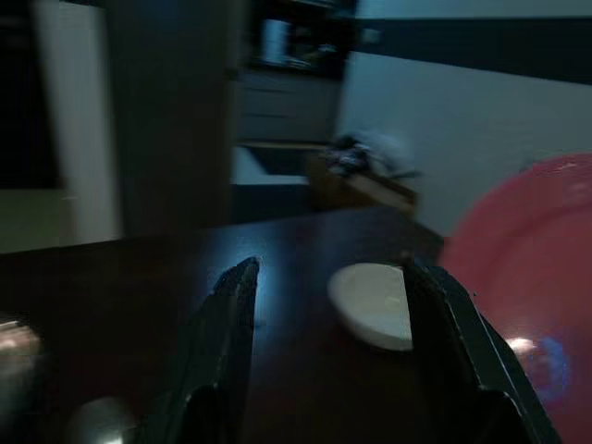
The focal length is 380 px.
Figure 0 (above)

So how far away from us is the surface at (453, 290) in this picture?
Around 84 millimetres.
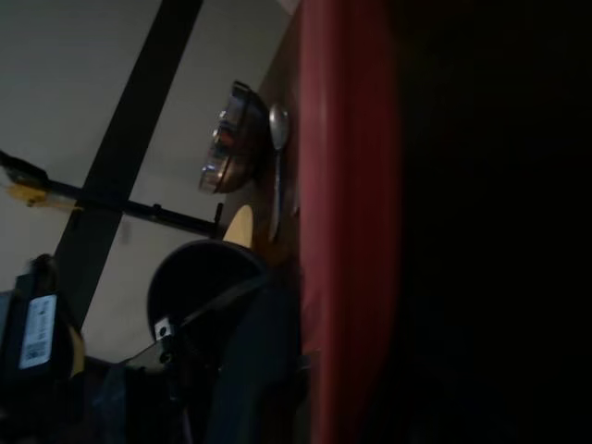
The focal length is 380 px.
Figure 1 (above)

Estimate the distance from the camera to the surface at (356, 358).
Around 81 millimetres.
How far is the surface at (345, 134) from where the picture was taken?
Around 89 millimetres.
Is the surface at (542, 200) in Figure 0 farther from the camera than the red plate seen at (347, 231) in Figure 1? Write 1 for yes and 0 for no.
1
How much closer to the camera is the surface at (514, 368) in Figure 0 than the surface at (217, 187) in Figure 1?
423 millimetres.
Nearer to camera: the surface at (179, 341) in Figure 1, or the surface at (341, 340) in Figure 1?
The surface at (341, 340) in Figure 1.
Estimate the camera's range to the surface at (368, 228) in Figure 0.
Around 805 millimetres.
